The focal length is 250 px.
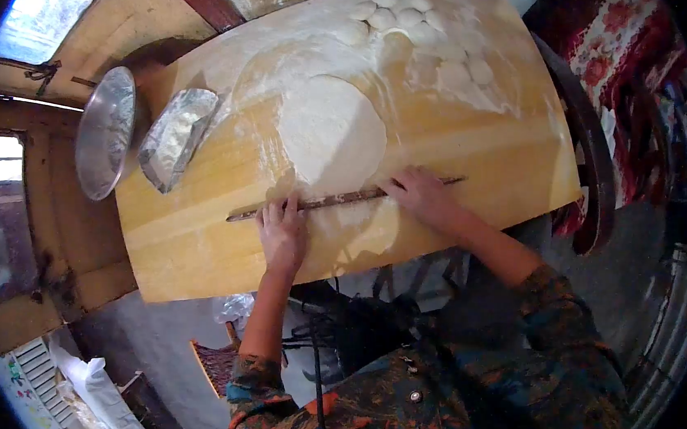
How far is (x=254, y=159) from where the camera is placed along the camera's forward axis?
455mm

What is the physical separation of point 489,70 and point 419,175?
299 millimetres

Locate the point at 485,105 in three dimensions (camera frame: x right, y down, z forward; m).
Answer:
(0.282, -0.213, 0.409)

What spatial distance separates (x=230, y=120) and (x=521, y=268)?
0.589 metres

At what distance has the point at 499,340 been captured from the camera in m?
0.262

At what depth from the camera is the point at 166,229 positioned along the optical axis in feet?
1.579

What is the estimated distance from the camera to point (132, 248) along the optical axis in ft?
1.644

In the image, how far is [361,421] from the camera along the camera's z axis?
18.4 centimetres

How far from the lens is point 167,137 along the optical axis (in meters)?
0.433

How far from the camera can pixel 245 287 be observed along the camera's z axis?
19.13 inches

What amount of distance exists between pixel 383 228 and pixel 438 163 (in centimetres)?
15.8

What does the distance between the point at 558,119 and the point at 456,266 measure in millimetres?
646

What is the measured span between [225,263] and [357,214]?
11.38 inches

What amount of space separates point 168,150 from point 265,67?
277 mm

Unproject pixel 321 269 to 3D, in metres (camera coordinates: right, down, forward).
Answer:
(-0.041, 0.105, 0.471)

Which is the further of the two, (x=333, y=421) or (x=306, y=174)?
(x=306, y=174)

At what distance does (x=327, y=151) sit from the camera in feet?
1.449

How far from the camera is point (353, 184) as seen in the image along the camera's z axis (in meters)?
0.445

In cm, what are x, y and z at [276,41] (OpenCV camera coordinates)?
(-13.9, -36.2, 42.6)
